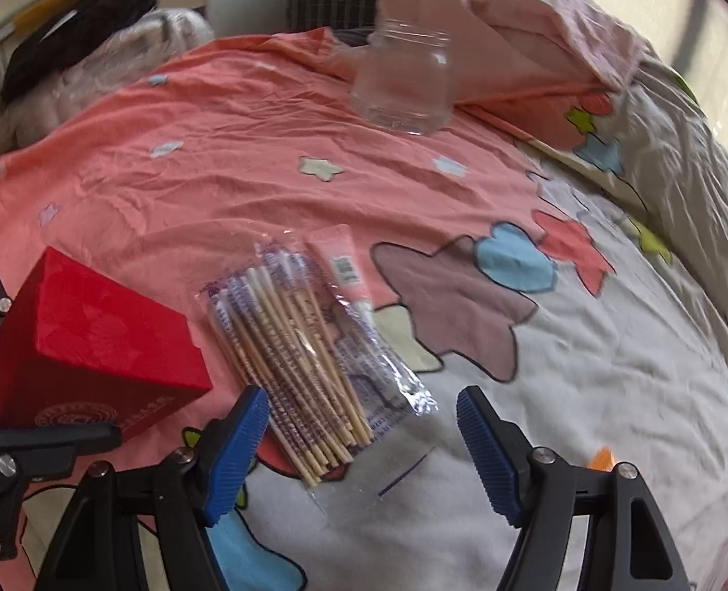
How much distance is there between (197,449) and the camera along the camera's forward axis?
0.240ft

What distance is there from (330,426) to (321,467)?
0.67 inches

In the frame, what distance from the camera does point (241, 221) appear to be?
17.3 cm

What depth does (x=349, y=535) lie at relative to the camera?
95 millimetres

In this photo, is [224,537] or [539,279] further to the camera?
[539,279]

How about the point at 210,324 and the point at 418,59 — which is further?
the point at 418,59

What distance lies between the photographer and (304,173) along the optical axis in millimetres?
202

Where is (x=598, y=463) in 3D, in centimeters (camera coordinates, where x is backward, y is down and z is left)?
(-11.1, 8.3, -12.0)

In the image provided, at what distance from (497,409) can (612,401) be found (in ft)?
0.28

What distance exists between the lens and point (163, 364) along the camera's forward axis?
81 millimetres

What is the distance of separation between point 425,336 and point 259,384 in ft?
0.26

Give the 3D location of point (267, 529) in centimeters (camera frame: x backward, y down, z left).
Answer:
(-9.3, 8.9, 3.7)

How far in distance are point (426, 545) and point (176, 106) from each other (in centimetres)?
42.2

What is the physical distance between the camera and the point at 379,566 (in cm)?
8.8

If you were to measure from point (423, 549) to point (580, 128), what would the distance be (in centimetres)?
39.7

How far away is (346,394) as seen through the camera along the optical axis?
5.02 inches

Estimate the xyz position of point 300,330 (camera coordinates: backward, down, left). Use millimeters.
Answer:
(-137, 15, 28)

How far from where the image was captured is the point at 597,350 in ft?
0.50

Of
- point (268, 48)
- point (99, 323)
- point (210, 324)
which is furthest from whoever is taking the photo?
point (268, 48)

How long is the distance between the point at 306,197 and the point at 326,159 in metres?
0.05

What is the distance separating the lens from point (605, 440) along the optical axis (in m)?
0.12

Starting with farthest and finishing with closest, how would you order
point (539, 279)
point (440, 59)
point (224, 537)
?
point (440, 59)
point (539, 279)
point (224, 537)
